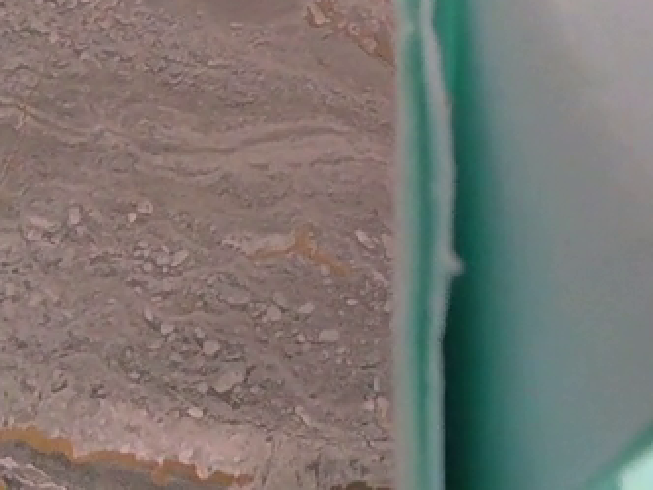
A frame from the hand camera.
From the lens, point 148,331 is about 6.5in away.
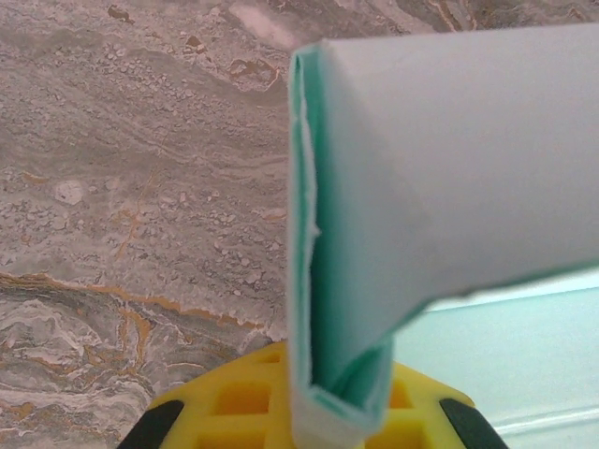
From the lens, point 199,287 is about 6.0in away.
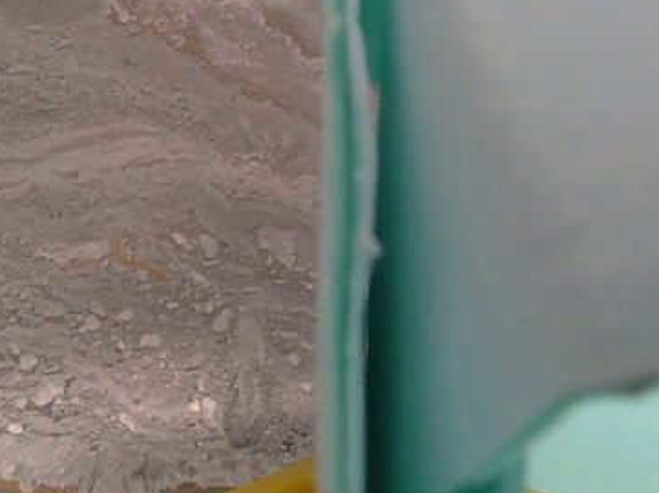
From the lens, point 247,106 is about 6.5in away.
